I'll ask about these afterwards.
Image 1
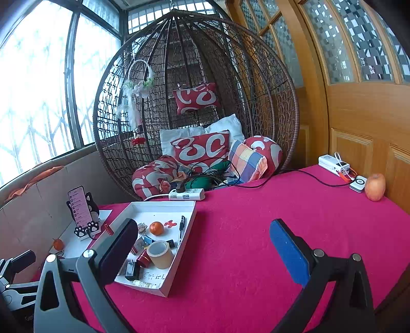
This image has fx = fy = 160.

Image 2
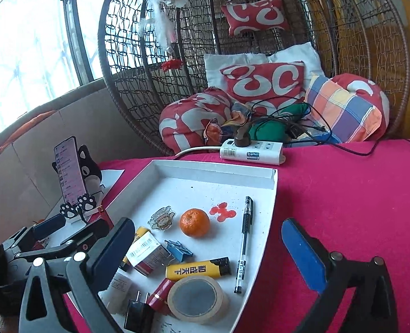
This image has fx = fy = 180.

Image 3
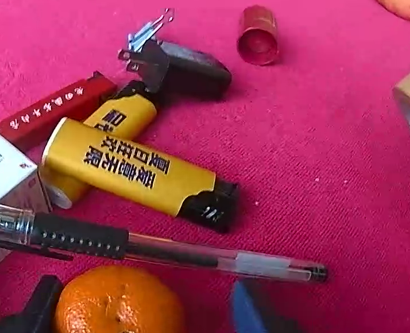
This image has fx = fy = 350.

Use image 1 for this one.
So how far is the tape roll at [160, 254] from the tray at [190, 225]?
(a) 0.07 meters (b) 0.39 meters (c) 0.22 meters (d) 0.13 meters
d
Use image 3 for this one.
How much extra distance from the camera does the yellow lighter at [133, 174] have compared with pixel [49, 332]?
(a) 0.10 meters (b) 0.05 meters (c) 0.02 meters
b
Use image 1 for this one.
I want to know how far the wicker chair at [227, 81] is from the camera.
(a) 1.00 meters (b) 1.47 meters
a
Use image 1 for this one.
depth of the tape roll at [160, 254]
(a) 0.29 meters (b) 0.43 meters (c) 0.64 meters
a
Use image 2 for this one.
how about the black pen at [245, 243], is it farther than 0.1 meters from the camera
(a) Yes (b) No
a
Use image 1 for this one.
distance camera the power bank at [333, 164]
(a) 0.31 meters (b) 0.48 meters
b
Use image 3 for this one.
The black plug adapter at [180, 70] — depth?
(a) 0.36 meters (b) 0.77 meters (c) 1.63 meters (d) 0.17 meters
d
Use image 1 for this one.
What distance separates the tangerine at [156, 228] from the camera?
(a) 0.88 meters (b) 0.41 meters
b
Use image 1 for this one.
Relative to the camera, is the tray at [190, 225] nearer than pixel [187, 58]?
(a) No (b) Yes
b
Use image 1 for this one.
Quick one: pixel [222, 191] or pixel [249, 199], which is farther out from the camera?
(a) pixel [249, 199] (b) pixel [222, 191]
b
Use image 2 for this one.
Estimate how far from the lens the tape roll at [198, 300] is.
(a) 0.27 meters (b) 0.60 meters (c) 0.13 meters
c
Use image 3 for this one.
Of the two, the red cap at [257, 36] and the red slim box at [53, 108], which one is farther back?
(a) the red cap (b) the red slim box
a
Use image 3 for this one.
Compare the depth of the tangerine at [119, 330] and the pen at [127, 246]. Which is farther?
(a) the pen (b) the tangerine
a
